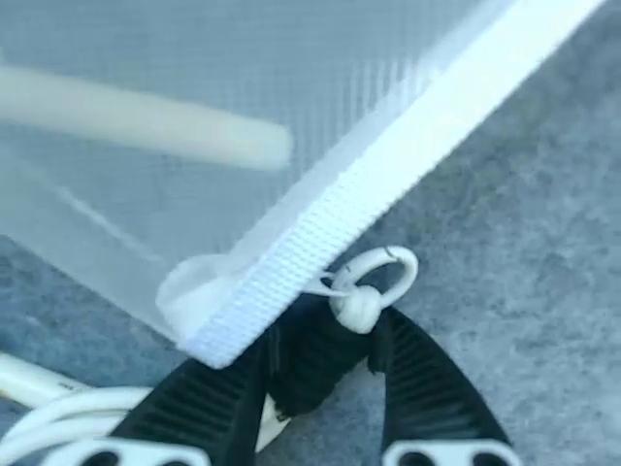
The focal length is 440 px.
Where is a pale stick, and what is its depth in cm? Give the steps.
Position in the image: (146, 122)
Edges: (136, 146), (148, 93)
Size in the image = sqrt((148 - 136)^2 + (146 - 93)^2) = 54 px
Actual size ≈ 1.3 cm
Distance from the camera = focal length * actual size / size in the image = 440 * 1.3 / 54 = 10.6 cm
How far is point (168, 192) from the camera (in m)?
0.110
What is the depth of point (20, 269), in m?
0.117
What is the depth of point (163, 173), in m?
0.108
